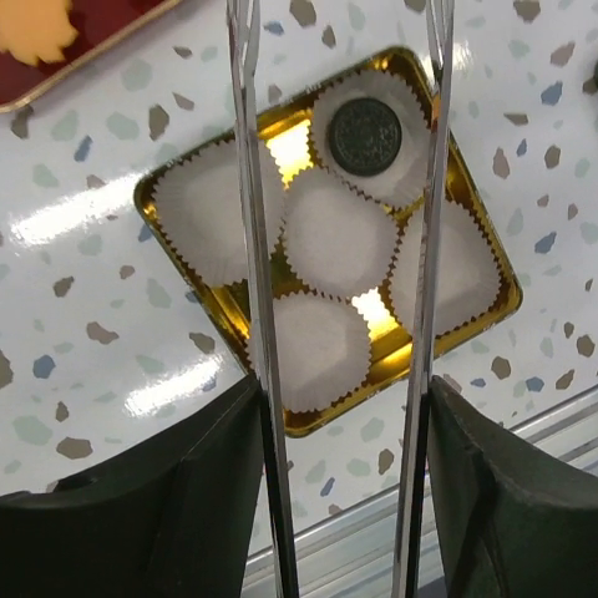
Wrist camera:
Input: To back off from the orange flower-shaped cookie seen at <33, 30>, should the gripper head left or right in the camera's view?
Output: Right.
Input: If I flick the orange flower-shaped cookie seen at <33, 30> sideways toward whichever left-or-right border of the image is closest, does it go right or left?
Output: Left.
